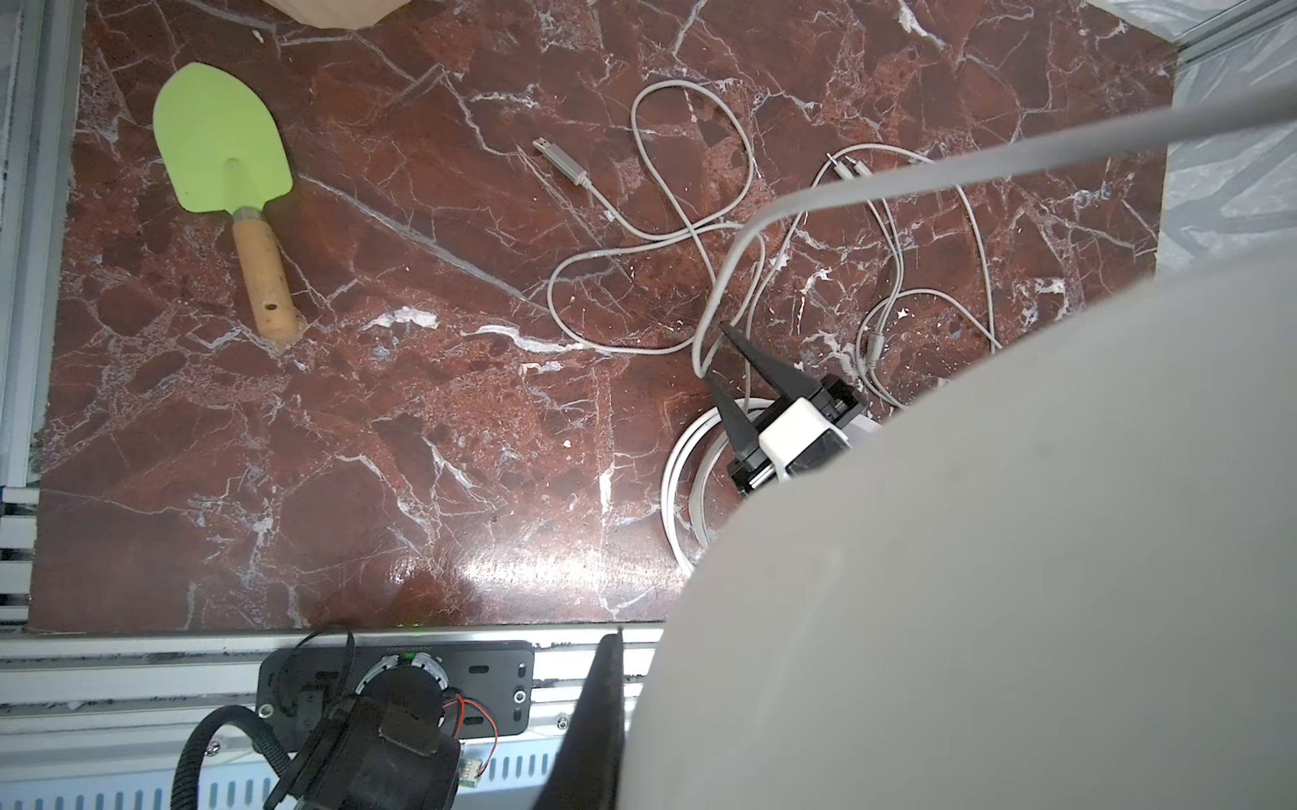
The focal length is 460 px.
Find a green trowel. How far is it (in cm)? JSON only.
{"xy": [213, 125], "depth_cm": 32.4}
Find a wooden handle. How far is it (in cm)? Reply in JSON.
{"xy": [277, 318], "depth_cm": 31.2}
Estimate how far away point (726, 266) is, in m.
0.410
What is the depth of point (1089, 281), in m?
0.573
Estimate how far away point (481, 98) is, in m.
0.377
